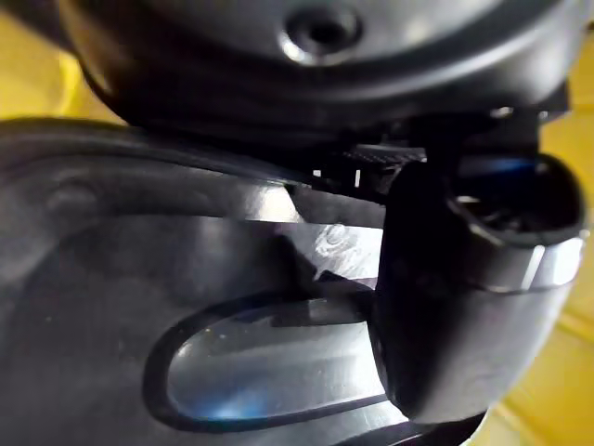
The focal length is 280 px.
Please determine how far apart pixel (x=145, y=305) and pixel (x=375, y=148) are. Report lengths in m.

It comes to 0.083 metres.

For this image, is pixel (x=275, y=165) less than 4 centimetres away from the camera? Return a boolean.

False

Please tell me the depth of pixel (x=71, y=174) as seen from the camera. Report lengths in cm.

Close to 6.3 centimetres.

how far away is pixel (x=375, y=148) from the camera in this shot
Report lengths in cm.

Close to 6.8 centimetres.

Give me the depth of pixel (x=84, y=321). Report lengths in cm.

Around 8.3 centimetres.

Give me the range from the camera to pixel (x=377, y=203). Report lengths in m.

Roughly 0.089 metres from the viewpoint.

